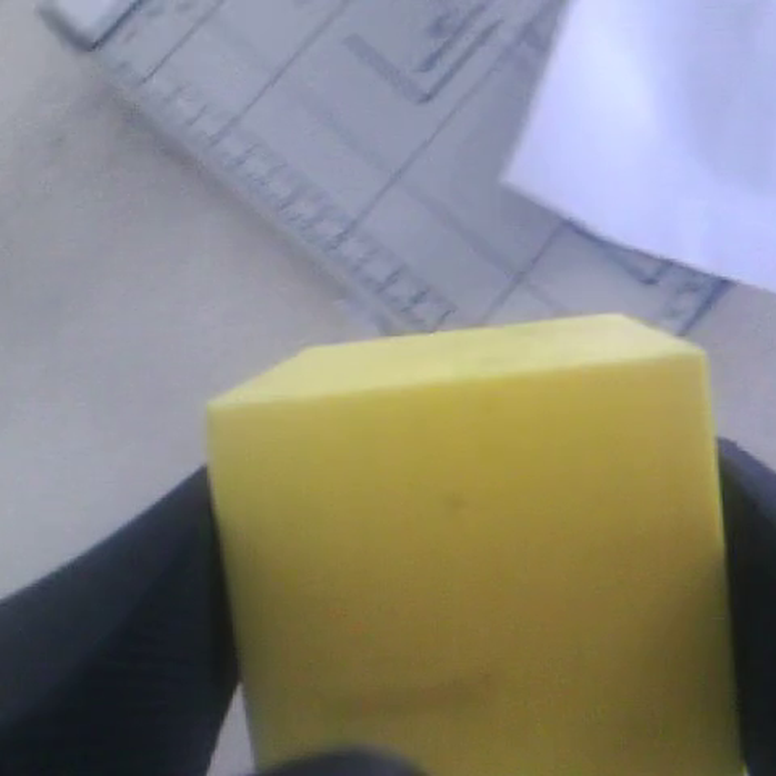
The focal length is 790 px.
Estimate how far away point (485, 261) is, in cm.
23.8
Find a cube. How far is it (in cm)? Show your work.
Location: (471, 518)
Edge pixels: (228, 583), (722, 541)
Size in pixels = √((722 − 228)² + (583 − 541)²) = 496 px
Actual size ≈ 6.3 cm
Depth = focal length × actual size / size in pixels = 790 × 6.3 / 496 = 10.0 cm
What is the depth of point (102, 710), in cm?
7.5
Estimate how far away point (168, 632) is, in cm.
8.9
